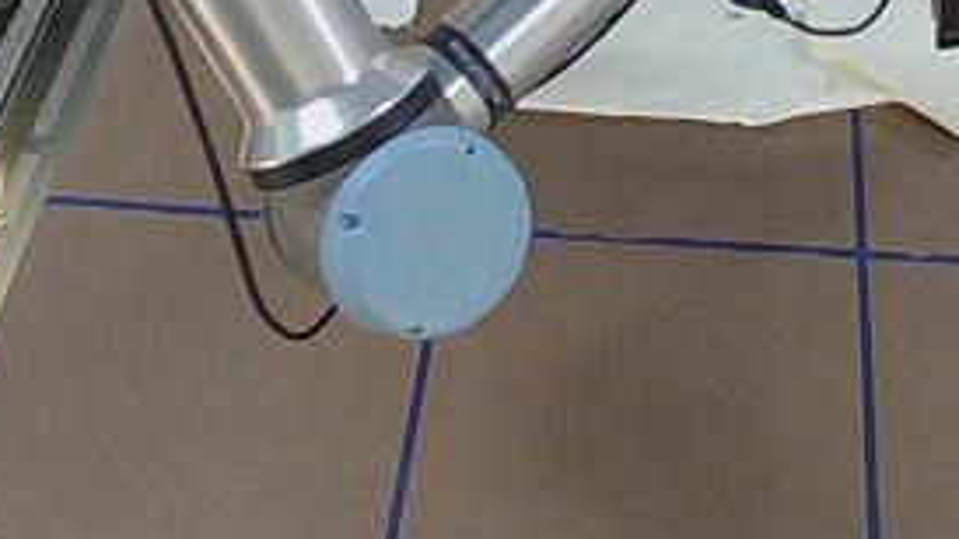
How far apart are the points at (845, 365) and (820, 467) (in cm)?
10.4
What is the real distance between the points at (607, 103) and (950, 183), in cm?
35.8
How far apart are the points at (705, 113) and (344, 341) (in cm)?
43.7
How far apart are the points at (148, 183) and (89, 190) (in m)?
0.057
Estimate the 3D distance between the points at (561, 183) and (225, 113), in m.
0.365
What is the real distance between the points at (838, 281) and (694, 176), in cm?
18.4
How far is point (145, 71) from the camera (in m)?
1.364
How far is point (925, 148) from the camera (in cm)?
131.5
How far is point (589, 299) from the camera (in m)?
1.209
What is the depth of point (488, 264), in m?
0.696
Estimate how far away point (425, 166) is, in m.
0.659
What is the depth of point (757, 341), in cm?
118.4
